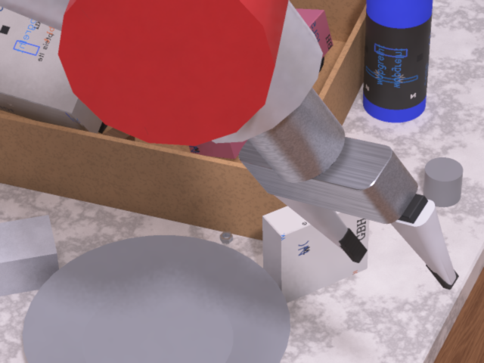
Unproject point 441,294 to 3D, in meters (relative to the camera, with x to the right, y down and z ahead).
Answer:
(0.161, 0.091, 1.286)

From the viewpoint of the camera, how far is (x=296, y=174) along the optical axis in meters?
0.862

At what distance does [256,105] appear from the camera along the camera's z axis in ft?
2.522

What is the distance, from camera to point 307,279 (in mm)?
1277

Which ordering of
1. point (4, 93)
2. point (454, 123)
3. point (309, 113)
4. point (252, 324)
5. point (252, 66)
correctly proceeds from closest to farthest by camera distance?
point (252, 66) < point (309, 113) < point (252, 324) < point (4, 93) < point (454, 123)

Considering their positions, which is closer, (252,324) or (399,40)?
(252,324)

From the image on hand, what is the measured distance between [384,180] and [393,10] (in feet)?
1.837

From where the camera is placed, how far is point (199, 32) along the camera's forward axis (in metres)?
0.746

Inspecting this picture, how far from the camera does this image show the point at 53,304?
4.147 ft

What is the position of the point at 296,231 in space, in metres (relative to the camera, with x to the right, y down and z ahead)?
(0.042, 0.039, 1.237)

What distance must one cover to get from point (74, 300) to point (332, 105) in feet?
0.976

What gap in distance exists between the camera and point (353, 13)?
5.018 feet

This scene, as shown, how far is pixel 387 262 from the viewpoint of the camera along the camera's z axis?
1317mm

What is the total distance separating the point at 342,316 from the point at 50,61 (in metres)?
0.324

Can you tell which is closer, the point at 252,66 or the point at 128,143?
the point at 252,66

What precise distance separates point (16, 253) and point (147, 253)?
10.8 centimetres

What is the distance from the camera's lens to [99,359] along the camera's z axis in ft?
4.044

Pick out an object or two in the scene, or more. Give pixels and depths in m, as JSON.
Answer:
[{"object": "cylinder", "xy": [443, 181], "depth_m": 1.350}]
